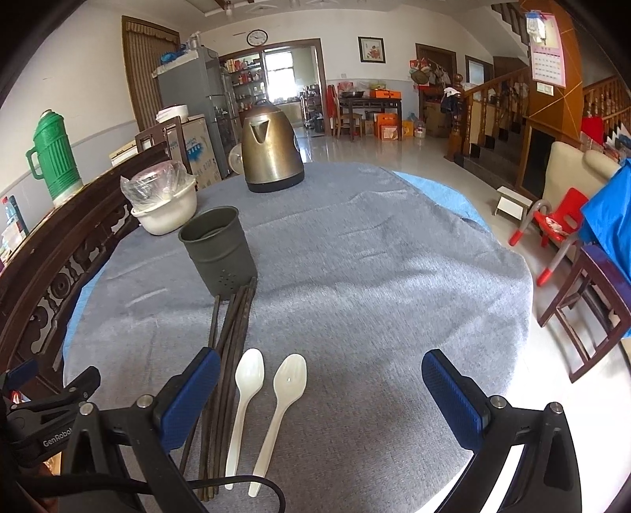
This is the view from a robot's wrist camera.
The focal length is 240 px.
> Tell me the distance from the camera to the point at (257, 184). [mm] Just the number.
553
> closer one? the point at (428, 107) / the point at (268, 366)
point at (268, 366)
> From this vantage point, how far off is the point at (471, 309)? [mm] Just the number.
251
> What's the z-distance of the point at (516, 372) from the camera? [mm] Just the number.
181
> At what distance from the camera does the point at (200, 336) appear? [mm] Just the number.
266
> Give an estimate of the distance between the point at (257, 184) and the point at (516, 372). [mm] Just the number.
619
